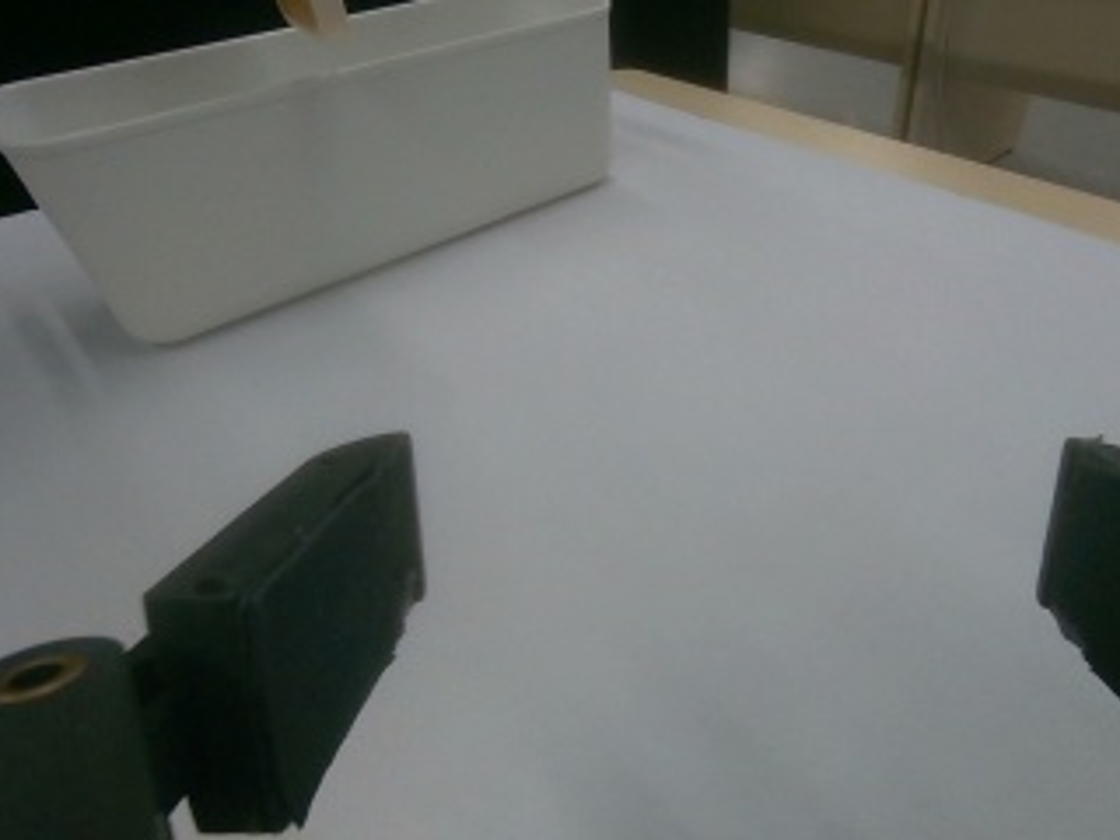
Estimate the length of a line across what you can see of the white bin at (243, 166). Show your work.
Real size ~ 25.6 cm
Edge pixels: (53, 220), (608, 108)
Size in the image = sqrt((608 - 53)**2 + (220 - 108)**2) = 566 px
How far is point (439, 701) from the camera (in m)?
0.201
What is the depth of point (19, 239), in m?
0.418
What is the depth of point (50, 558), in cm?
24.4
